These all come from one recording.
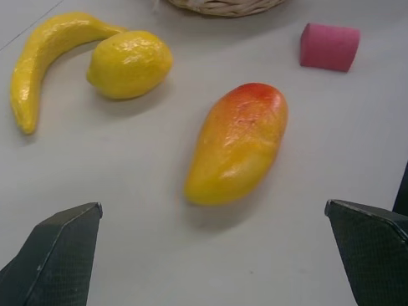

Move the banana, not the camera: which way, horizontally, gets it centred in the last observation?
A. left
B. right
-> B
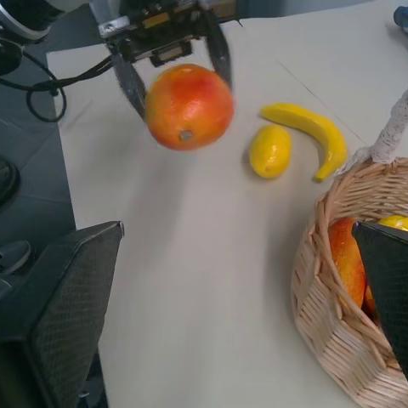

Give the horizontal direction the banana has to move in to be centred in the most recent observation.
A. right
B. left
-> B
